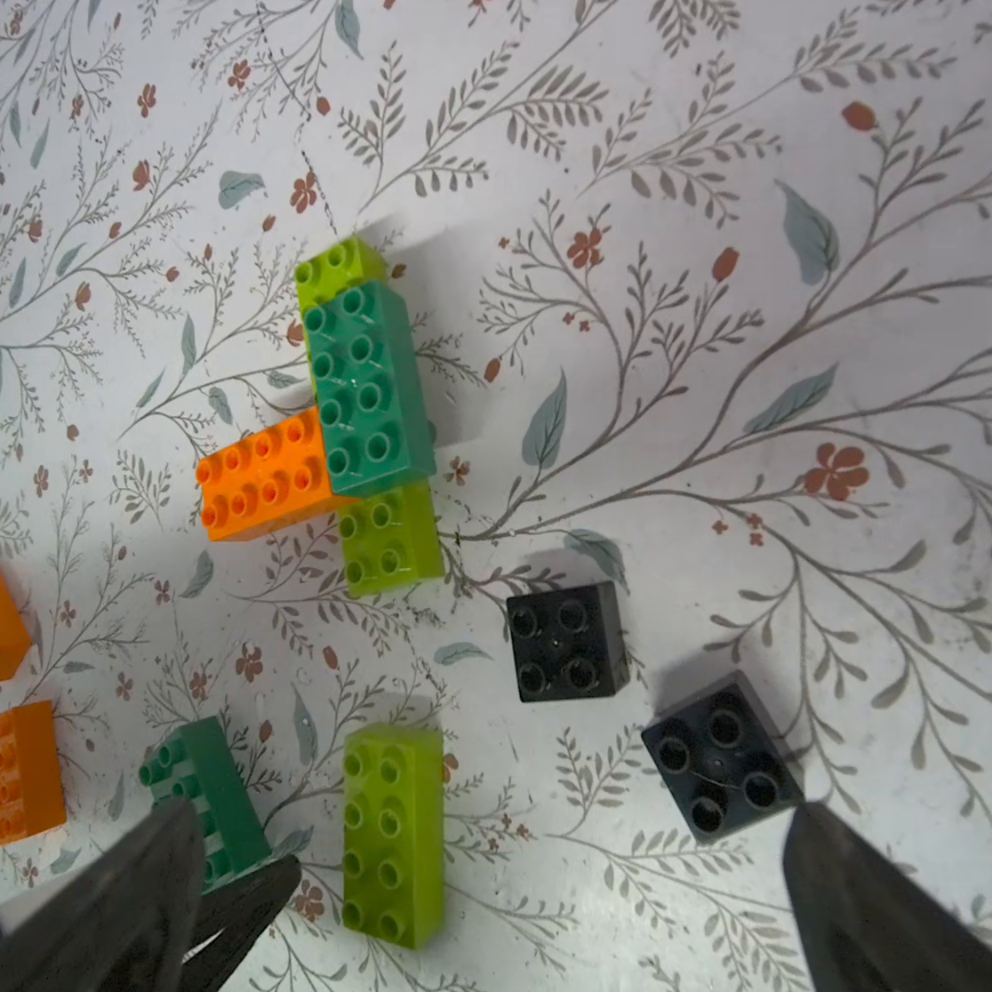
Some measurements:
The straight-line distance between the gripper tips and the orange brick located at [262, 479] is 166 mm.
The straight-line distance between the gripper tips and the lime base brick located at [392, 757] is 130 mm.
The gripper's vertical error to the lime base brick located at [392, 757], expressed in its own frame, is 85 mm down.
